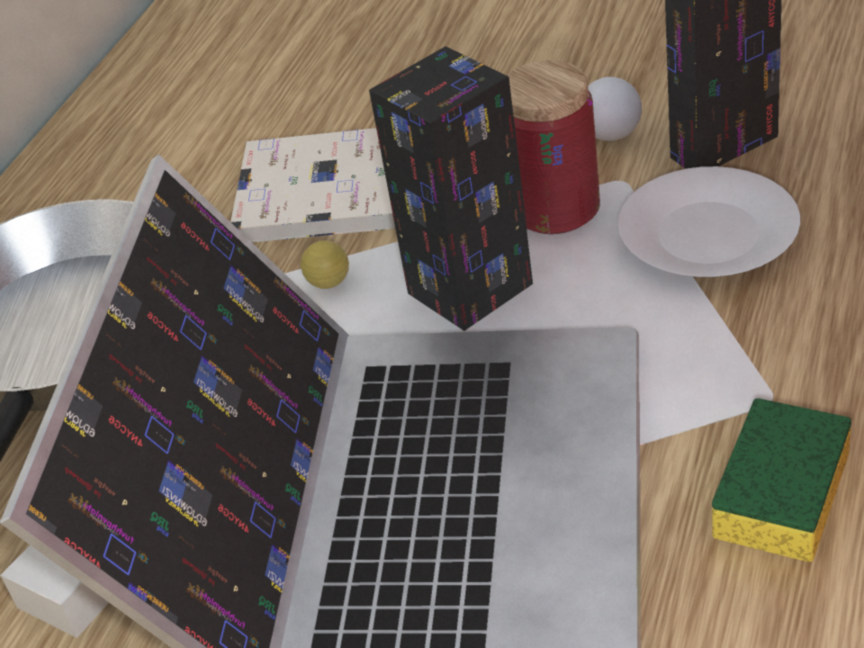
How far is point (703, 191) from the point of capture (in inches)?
48.16

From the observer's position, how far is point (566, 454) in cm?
101.5

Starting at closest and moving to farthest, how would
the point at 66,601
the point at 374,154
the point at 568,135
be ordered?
the point at 66,601 < the point at 568,135 < the point at 374,154

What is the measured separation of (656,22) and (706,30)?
29.7 cm

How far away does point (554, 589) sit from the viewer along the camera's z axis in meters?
0.929

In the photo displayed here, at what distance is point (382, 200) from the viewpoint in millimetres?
1263

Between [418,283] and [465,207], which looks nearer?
[465,207]

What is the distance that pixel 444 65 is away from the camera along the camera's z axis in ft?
3.509

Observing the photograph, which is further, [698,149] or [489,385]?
[698,149]

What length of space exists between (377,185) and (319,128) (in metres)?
0.144

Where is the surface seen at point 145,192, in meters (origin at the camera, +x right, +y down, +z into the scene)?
(-0.199, -0.092, 1.012)

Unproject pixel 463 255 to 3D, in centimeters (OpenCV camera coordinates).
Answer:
(2.4, -5.2, 110.2)

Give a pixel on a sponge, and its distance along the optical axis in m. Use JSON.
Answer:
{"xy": [781, 479], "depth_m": 0.942}

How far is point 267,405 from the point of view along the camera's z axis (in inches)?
40.13

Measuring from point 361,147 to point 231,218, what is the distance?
0.142m

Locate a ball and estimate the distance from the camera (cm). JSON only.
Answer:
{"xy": [615, 108], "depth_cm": 127.2}

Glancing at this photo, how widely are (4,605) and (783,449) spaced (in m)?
0.538

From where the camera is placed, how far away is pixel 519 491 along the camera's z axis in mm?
995

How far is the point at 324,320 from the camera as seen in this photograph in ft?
3.683
